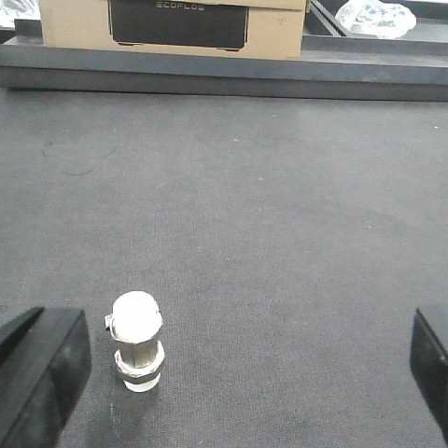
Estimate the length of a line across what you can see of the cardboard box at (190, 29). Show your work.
Real size ≈ 45.2 cm
Edge pixels: (43, 29), (301, 29)
Size in pixels = 301 - 43 = 258 px
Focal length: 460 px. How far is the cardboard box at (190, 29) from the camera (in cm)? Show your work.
Depth = focal length * real size / size in pixels = 460 * 45.2 / 258 = 80.6 cm
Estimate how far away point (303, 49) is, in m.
1.028
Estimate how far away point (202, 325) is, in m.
0.457
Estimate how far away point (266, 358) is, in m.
0.433
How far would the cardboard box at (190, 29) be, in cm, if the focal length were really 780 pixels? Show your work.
Depth = focal length * real size / size in pixels = 780 * 45.2 / 258 = 136.7 cm
